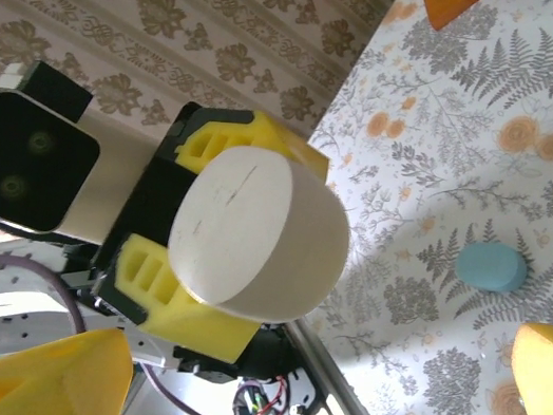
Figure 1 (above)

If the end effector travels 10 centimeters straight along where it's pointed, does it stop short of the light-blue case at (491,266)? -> yes
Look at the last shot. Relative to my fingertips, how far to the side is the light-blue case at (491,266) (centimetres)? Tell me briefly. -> Just about 15.3 centimeters to the right.
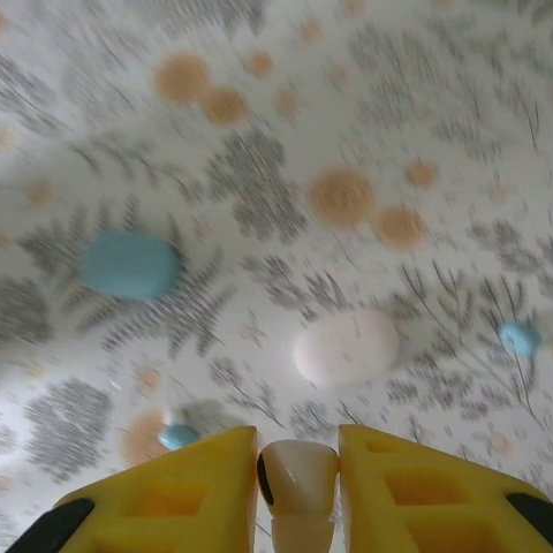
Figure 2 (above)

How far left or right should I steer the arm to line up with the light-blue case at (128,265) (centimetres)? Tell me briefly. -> Something like 10.0 centimeters to the left.
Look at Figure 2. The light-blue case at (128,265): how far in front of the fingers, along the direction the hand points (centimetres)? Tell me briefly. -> Looks like 18.2 centimeters.
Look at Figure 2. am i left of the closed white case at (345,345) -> yes
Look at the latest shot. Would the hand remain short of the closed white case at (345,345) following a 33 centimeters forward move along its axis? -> no
